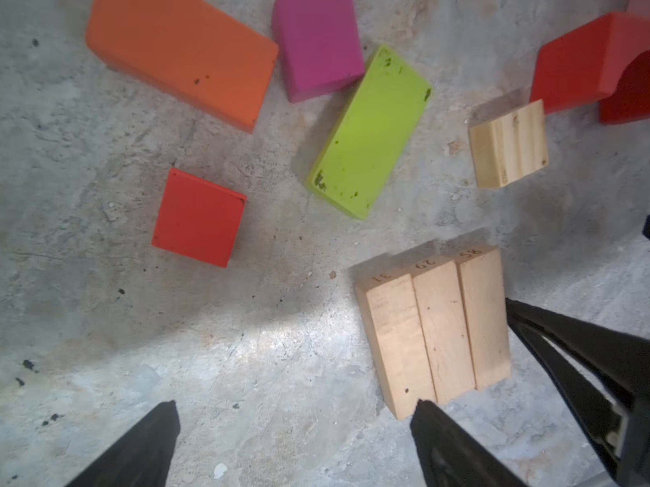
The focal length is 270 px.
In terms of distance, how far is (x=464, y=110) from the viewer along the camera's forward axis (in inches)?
5.91

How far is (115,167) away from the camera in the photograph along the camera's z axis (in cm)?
10.5

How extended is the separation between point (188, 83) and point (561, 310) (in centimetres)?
24.4

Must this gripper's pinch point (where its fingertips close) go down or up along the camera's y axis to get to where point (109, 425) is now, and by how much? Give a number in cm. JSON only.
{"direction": "down", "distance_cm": 2.6}

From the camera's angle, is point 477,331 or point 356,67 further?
point 477,331

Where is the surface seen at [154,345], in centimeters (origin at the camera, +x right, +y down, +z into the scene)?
(-8.1, 4.5, 11.8)

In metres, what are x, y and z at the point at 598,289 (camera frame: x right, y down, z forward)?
(0.179, 0.029, 0.200)

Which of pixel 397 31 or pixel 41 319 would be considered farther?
pixel 397 31

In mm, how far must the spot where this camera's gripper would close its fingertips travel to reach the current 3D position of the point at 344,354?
63

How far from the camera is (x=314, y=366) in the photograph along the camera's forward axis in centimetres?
14.5

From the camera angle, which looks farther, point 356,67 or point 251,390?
point 251,390

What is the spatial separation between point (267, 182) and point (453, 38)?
4.34 inches

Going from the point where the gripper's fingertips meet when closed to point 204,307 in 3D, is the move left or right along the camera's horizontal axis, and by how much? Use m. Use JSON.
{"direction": "left", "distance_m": 0.046}

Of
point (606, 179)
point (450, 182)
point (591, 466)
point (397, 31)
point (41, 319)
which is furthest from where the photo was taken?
point (591, 466)

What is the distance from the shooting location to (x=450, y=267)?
14.4cm

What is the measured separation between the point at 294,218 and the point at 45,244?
10.5 cm

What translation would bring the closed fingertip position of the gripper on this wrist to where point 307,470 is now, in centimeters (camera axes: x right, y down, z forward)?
(0.1, 6.9, 6.3)

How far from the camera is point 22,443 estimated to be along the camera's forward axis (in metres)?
0.105

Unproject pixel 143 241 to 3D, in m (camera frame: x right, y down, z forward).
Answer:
(-0.080, -0.001, 0.111)

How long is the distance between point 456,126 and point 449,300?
0.273 ft

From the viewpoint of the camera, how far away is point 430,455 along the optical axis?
8.4cm

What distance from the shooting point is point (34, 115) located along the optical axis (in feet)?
0.308

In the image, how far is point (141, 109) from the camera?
105 millimetres

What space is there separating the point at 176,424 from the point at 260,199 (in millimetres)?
88

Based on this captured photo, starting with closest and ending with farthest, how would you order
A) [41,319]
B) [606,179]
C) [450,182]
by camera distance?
[41,319], [450,182], [606,179]

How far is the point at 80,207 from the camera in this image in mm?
102

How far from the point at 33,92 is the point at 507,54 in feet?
0.689
